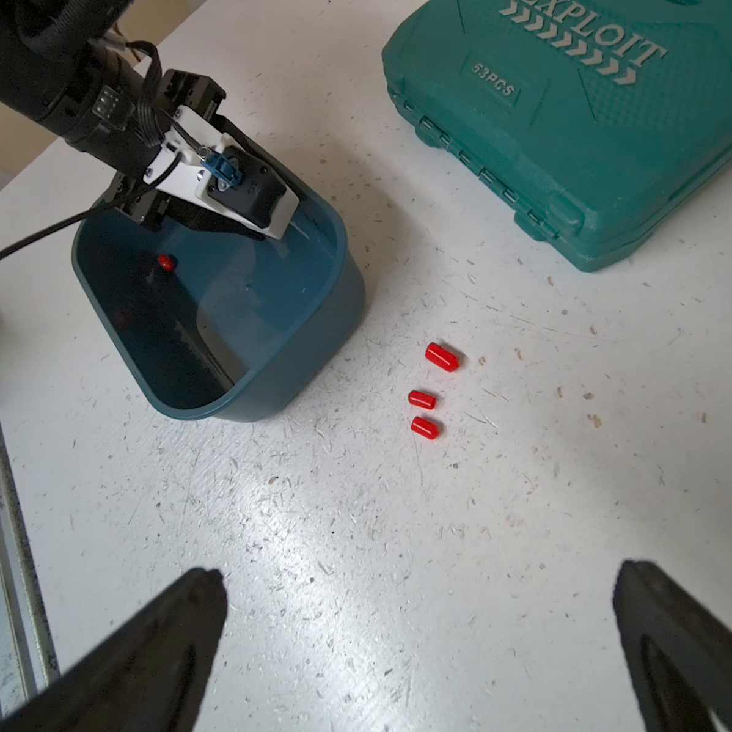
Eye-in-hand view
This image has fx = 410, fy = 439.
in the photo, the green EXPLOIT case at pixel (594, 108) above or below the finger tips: above
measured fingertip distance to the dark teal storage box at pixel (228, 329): 300 millimeters
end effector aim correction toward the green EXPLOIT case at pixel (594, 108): 110 millimeters to the right; 104 millimeters up
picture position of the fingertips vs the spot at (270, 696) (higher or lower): higher
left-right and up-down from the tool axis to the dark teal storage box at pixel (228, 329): 155 millimeters to the left; 44 millimeters down
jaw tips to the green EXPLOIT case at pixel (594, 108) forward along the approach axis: 226 millimeters
